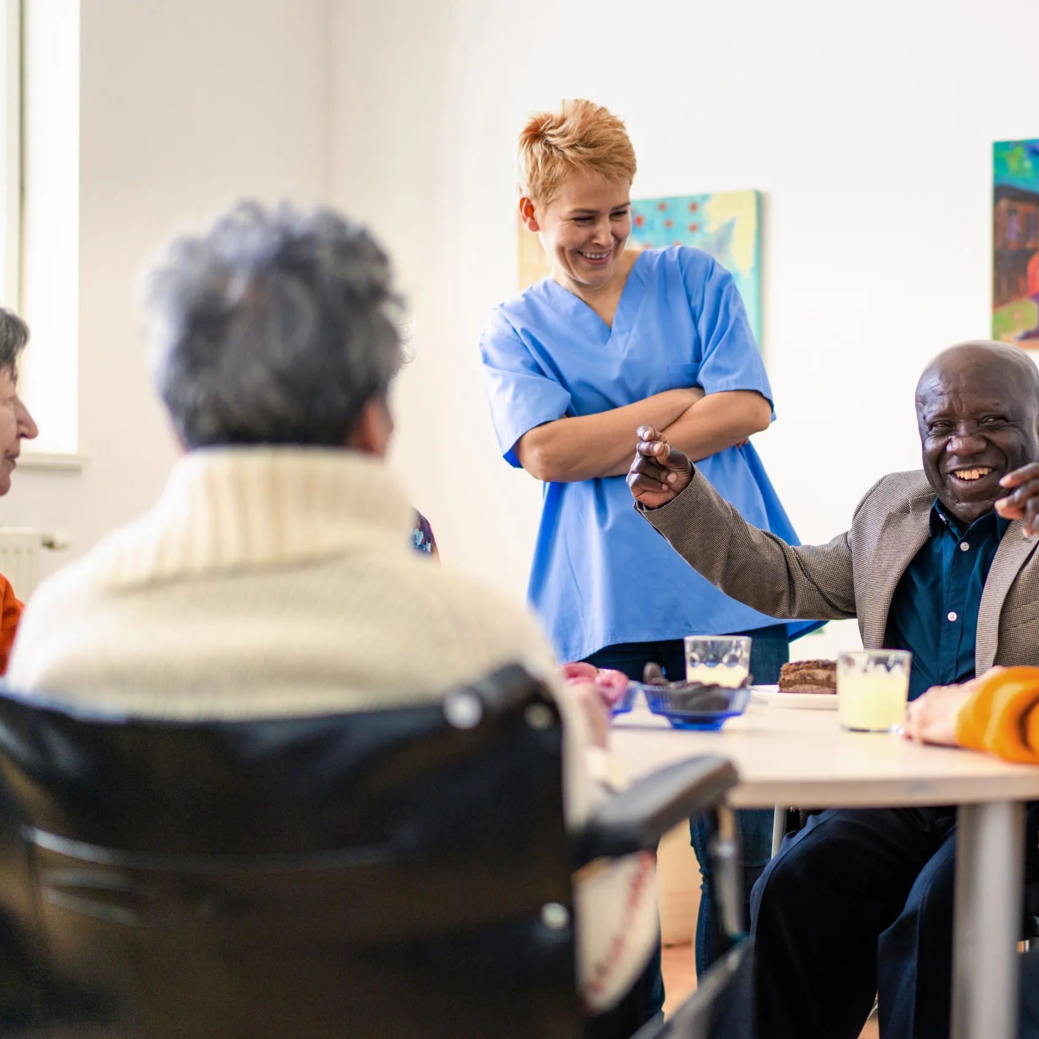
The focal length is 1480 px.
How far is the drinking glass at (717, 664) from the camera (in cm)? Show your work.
Endpoints: (685, 659), (750, 659)
Real span ~ 8.0 cm
Apparent span = 750 - 685 = 65 px
Depth = focal length * real span / apparent span = 1480 * 8.0 / 65 = 182.2 cm
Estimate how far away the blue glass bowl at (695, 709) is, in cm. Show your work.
Endpoints: (642, 692), (750, 697)
Real span ~ 11.9 cm
Apparent span = sqrt((750 - 642)**2 + (697 - 692)**2) = 108 px
Depth = focal length * real span / apparent span = 1480 * 11.9 / 108 = 163.1 cm
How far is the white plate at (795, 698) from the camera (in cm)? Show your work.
Endpoints: (751, 693), (838, 704)
Real span ~ 11.2 cm
Apparent span = sqrt((838 - 751)**2 + (704 - 693)**2) = 88 px
Depth = focal length * real span / apparent span = 1480 * 11.2 / 88 = 188.4 cm
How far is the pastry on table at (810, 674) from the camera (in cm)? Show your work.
Endpoints: (779, 676), (836, 676)
Real span ~ 7.6 cm
Apparent span = 836 - 779 = 57 px
Depth = focal length * real span / apparent span = 1480 * 7.6 / 57 = 197.3 cm
